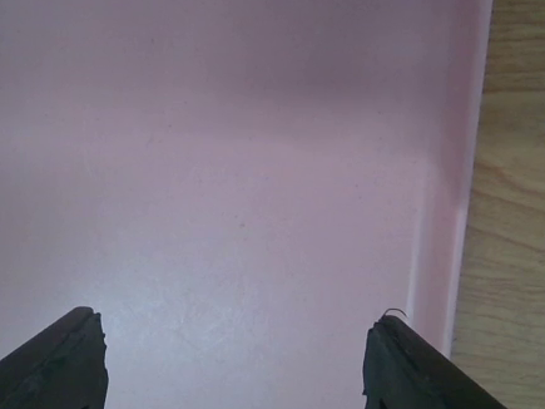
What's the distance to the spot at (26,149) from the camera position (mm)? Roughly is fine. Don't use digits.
one hundred thirty-eight millimetres
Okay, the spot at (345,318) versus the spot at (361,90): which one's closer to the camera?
the spot at (361,90)
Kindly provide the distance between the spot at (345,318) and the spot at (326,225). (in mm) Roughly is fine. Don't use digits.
thirty millimetres
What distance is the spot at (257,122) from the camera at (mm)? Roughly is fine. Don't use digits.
one hundred thirty-three millimetres
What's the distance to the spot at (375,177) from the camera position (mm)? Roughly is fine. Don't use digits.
one hundred thirty-seven millimetres
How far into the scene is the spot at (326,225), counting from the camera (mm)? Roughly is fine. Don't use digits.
one hundred forty-two millimetres
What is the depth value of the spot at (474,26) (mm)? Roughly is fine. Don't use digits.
one hundred twenty-two millimetres
